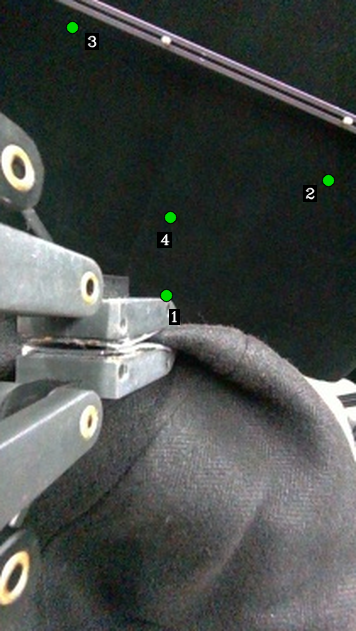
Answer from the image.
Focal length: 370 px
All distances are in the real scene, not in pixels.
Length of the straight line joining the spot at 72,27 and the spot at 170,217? roughly 2.0 feet
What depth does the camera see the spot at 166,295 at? Roughly 4.6 feet from the viewpoint.
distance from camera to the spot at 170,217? 4.1 feet.
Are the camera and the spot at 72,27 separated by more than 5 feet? no
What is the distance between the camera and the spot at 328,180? Roughly 3.6 feet.
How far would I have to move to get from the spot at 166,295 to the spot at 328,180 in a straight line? About 2.2 feet apart.
